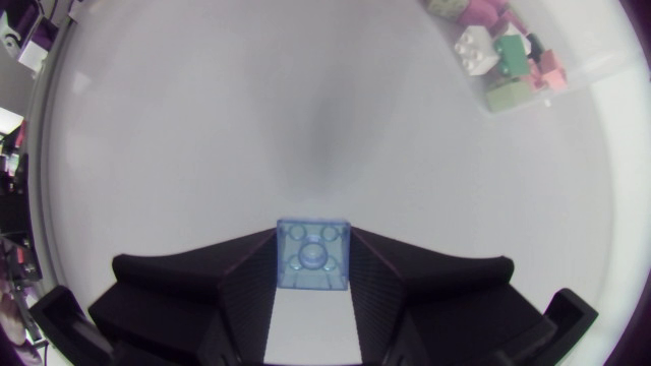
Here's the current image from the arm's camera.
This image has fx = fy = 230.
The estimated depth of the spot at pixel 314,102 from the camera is 14.7 cm.
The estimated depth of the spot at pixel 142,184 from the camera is 14.0 cm.
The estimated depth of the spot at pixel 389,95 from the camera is 14.9 cm.
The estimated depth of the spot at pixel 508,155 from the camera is 14.4 cm.
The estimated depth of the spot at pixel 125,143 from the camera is 14.4 cm.
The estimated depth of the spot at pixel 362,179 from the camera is 14.2 cm.
